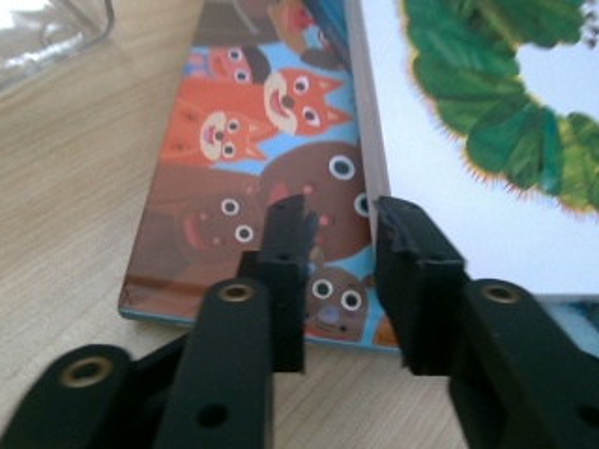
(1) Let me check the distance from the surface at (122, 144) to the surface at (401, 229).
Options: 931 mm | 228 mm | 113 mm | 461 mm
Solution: 113 mm
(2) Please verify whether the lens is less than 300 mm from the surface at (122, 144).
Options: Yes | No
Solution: Yes
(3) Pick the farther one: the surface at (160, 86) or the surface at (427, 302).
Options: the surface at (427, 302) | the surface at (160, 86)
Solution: the surface at (160, 86)
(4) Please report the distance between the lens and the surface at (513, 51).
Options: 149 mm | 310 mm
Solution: 149 mm
